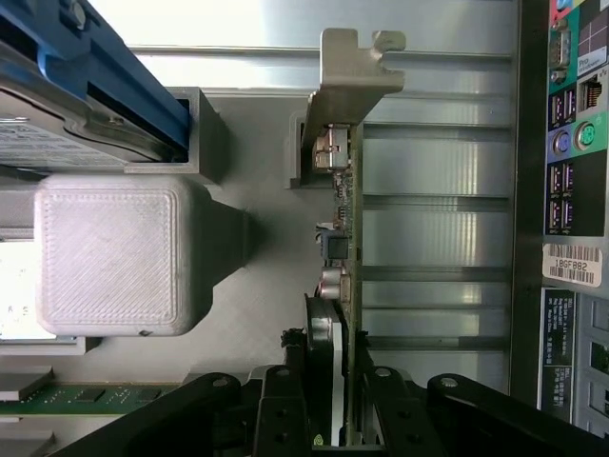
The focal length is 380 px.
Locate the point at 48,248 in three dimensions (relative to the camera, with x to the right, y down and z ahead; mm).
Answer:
(-43, 3, 62)

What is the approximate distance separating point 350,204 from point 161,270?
8.6 cm

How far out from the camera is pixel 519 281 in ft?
0.640

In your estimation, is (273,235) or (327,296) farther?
(273,235)

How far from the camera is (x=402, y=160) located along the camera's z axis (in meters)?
0.208

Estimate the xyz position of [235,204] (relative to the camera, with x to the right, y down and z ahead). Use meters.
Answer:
(-0.037, -0.016, 0.204)

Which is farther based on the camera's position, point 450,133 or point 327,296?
point 450,133

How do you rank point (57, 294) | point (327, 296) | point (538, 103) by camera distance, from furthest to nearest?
point (538, 103), point (327, 296), point (57, 294)

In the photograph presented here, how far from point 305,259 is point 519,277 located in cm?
11.3

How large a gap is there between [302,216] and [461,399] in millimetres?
128

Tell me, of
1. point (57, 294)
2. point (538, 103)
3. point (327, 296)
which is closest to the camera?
point (57, 294)

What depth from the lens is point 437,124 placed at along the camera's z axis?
0.207 metres

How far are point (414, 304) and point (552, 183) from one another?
9.4 cm

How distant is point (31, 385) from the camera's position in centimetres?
18.6

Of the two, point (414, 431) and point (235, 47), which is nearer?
point (414, 431)

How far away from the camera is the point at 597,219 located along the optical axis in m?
0.160

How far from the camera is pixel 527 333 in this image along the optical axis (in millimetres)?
195

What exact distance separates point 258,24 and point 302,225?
0.113 m

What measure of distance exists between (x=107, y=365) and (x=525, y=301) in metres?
0.226

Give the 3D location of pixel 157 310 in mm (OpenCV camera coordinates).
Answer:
(-25, 13, 63)

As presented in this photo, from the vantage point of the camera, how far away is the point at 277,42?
0.674ft

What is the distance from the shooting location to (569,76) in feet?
0.576

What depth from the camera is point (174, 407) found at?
88mm
